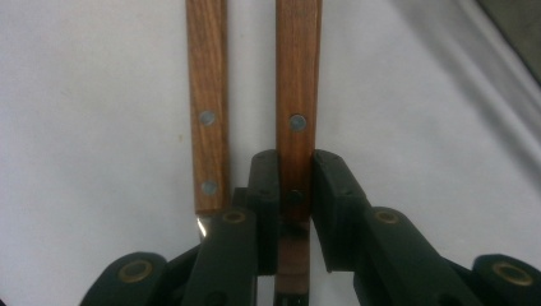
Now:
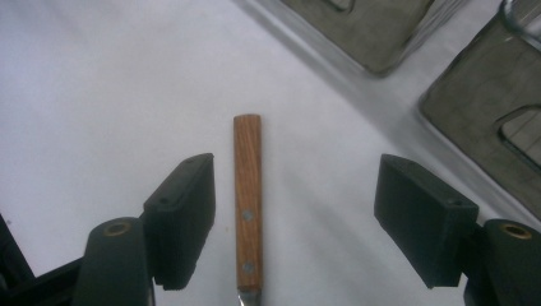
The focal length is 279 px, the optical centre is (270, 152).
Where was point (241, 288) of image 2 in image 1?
[201, 213]
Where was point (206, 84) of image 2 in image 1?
out of view
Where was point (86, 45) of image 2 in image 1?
out of view
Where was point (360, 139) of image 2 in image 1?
[369, 17]
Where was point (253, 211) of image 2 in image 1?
[215, 111]
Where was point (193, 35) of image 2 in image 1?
out of view
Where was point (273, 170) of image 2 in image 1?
[245, 56]
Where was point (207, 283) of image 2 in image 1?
[156, 206]
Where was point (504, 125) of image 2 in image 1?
out of view
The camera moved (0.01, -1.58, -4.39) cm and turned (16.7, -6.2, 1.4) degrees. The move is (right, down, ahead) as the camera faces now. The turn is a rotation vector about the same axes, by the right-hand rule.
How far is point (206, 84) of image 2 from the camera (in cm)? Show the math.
In image 1: out of view, so can't triangulate
Depth by eye ≈ 19.0 cm
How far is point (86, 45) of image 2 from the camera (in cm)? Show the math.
In image 1: out of view, so can't triangulate
Depth by eye ≈ 20.9 cm
